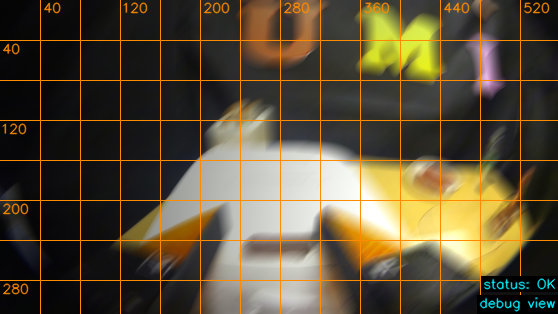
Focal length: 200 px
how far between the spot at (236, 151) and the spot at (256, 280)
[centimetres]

22

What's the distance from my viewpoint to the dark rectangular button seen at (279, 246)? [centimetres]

14

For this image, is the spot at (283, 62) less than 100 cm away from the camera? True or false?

true

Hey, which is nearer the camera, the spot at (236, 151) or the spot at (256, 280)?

spot at (256, 280)

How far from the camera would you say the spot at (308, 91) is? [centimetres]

67

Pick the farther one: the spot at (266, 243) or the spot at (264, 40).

spot at (264, 40)

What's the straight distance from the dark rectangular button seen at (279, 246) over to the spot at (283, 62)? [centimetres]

68

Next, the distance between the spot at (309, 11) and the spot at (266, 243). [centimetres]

79

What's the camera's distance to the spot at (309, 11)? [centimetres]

52

